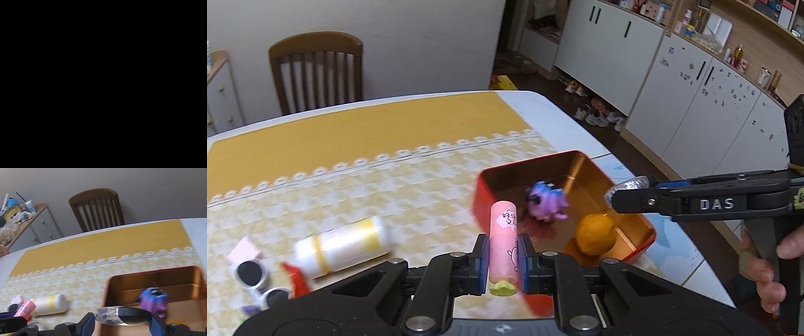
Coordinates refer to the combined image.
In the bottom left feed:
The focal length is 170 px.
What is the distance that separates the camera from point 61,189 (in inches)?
48.79

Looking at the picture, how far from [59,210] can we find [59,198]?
0.109 m

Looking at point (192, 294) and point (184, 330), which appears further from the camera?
point (192, 294)

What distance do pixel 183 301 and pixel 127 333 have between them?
13.1cm

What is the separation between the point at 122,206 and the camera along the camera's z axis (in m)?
1.266

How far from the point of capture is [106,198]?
3.602 ft

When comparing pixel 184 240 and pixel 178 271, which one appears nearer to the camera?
pixel 178 271

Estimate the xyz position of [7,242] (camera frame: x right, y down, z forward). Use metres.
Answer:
(-0.574, -0.078, 0.911)

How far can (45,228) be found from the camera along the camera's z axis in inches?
49.70

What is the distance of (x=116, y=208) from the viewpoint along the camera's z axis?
1072mm

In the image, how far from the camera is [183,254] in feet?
1.321

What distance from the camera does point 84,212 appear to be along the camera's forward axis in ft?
4.299

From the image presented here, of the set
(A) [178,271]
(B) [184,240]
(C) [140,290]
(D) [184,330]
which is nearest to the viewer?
(D) [184,330]

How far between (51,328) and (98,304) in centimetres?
12.6

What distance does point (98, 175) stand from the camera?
3.759 ft

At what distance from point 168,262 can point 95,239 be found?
0.940ft

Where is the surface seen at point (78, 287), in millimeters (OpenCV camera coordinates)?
(-65, 92, 435)

